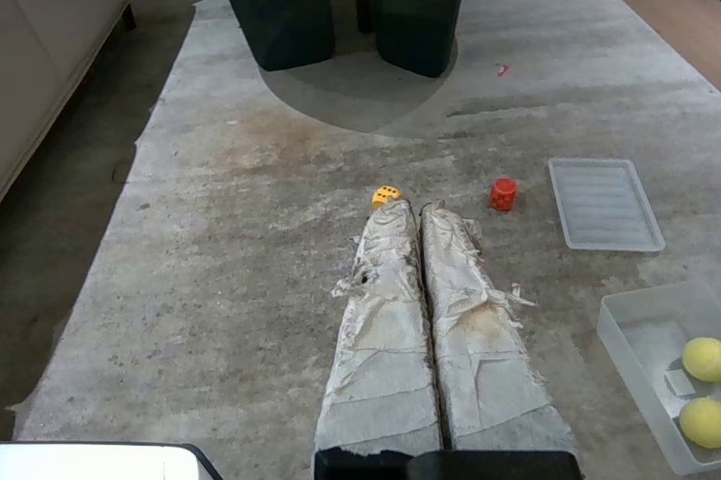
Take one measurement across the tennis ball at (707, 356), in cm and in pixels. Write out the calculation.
Actual size ≈ 6.6 cm
Opposite edges: (707, 337), (707, 381)
Size in pixels = 381 - 337 = 44 px
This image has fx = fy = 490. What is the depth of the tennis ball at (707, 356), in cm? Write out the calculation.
Depth = focal length * actual size / size in pixels = 490 * 6.6 / 44 = 73.5 cm
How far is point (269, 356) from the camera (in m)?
0.82
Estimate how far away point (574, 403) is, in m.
0.74
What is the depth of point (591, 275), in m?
0.89
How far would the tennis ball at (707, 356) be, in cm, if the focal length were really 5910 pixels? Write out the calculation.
Depth = focal length * actual size / size in pixels = 5910 * 6.6 / 44 = 886.5 cm
